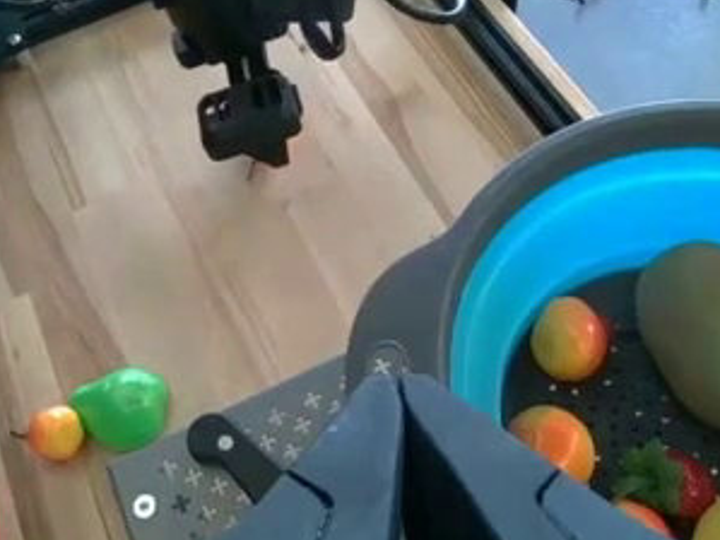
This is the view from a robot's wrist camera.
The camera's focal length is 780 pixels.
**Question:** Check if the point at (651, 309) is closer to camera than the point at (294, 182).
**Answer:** Yep.

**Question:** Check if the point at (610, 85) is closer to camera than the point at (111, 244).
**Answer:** Nope.

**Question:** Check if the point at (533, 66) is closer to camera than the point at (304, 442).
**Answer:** Nope.

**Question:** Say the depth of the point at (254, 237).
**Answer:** 52.0 centimetres.

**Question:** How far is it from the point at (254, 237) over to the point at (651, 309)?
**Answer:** 29.0 centimetres.

